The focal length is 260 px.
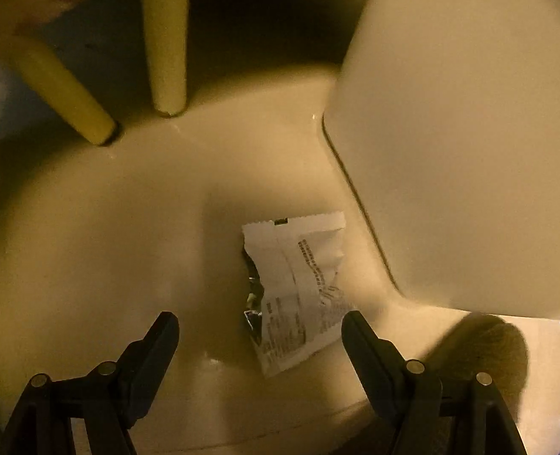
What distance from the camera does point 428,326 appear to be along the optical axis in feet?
0.549

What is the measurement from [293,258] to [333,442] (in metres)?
0.145

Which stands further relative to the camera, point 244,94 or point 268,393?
point 244,94

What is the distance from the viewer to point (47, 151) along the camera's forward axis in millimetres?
150

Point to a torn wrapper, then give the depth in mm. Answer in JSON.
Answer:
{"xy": [297, 287], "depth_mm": 155}

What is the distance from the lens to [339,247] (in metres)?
0.167

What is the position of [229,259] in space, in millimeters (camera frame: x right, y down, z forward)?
(-31, 20, 159)

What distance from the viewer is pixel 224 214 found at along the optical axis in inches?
6.45

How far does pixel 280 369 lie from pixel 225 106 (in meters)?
0.190

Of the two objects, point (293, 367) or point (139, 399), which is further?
point (293, 367)

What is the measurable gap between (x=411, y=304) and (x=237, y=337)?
124 mm

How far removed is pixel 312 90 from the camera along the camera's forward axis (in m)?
0.196

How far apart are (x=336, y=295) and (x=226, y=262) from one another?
0.072 meters

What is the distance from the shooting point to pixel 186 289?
0.151 meters

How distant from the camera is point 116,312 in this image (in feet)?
0.460

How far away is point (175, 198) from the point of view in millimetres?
161

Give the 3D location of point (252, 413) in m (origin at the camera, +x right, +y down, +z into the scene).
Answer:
(-0.016, 0.123, 0.142)
